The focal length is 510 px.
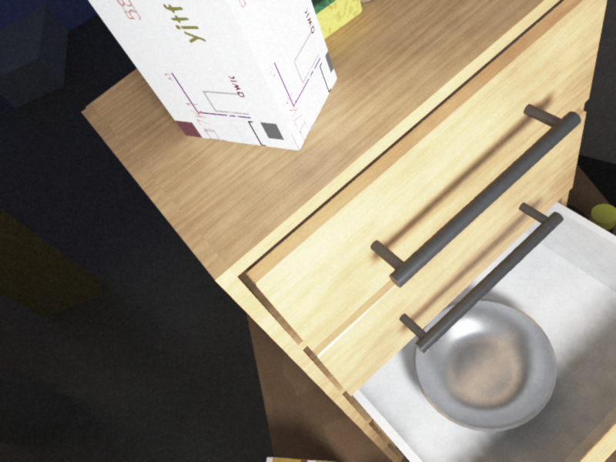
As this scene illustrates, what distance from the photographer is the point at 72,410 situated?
5.856ft

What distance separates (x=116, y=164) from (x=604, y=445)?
2.421m

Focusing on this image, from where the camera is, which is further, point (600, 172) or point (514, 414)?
point (600, 172)

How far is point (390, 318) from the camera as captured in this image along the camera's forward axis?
0.425 metres

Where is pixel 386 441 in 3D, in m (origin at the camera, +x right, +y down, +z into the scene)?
(0.104, 0.279, 0.672)

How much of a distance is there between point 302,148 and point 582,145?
27.08 inches

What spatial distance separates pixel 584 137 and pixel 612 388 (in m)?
0.450

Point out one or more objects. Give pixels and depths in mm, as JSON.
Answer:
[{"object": "bowl", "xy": [488, 368], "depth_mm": 558}]

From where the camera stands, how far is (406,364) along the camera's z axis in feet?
1.943

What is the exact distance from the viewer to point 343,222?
30.5 centimetres

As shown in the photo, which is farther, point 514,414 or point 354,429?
point 354,429

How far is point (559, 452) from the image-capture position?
50.0cm

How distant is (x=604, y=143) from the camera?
0.800 m

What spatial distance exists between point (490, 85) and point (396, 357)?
0.370 metres

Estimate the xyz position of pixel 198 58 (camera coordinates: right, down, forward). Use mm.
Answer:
(-60, -95, 279)

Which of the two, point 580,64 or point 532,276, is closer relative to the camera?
point 580,64

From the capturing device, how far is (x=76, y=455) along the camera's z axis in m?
1.687

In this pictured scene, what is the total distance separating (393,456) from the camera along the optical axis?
733 mm
